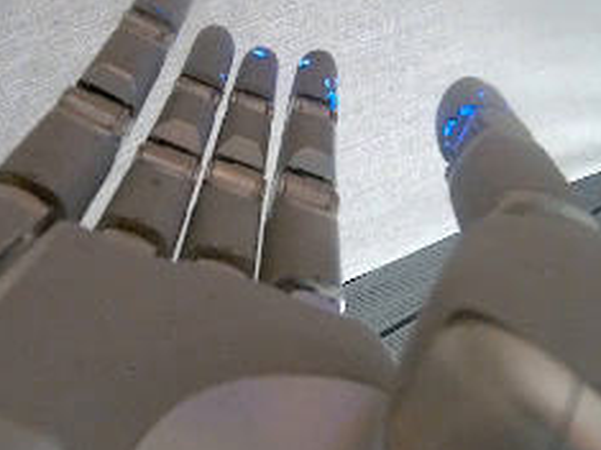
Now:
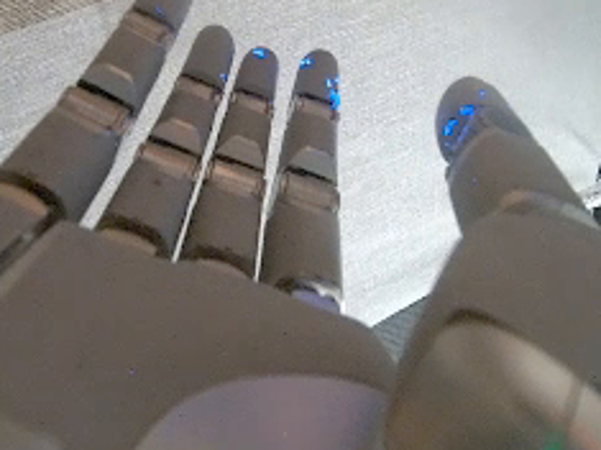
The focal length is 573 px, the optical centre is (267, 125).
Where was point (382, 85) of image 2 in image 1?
out of view
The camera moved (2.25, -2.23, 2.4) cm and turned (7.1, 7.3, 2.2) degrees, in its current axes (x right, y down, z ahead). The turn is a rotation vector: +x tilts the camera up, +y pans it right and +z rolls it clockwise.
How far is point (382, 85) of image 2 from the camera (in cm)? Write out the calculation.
Match in image 1: out of view, so can't triangulate
Depth by eye ≈ 64.5 cm
